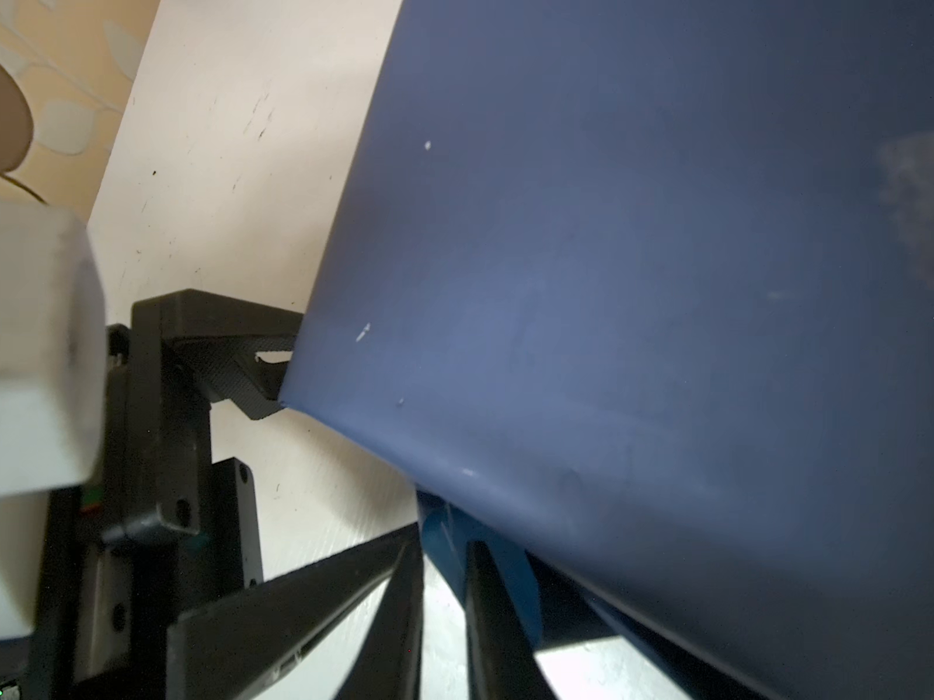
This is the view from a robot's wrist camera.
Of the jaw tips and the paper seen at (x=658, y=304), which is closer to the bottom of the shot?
the jaw tips
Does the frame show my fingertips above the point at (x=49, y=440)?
no
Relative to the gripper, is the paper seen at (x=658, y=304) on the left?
no
